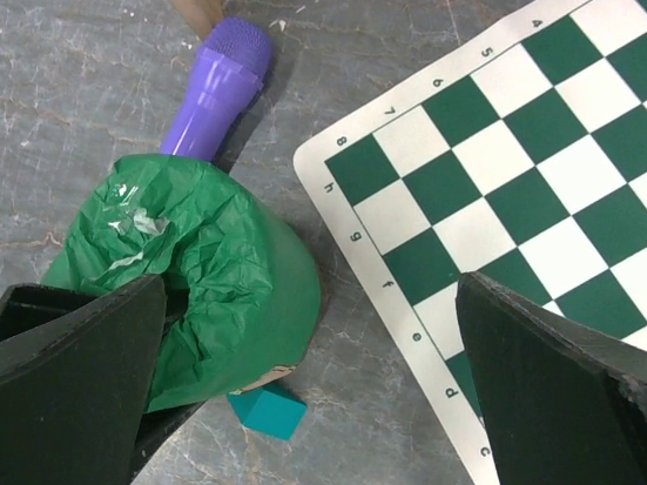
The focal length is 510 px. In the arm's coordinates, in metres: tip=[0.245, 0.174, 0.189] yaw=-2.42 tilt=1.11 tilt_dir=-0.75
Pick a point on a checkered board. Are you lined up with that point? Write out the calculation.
Checkered board: pixel (581, 163)
Spot straight below the gripper: (369, 309)
Error right in the image: about 0.131 m
Error up in the image: about 0.086 m
Image right, in the arm's axes = (cos(yaw), sin(yaw)) = (cos(-2.42), sin(-2.42)) = (-0.751, -0.661)
Image up, in the arm's axes = (-sin(yaw), cos(yaw)) = (0.661, -0.751)
Move = error right * image right + error up * image up = 0.131 * (-0.751, -0.661) + 0.086 * (0.661, -0.751) = (-0.042, -0.151) m
Target = tip + move = (0.245, 0.174) + (-0.042, -0.151) = (0.203, 0.023) m
Distance to move = sqrt((-0.042)^2 + (-0.151)^2) = 0.157 m
Lined up (within 0.02 m)? 0.157 >= 0.02, so no
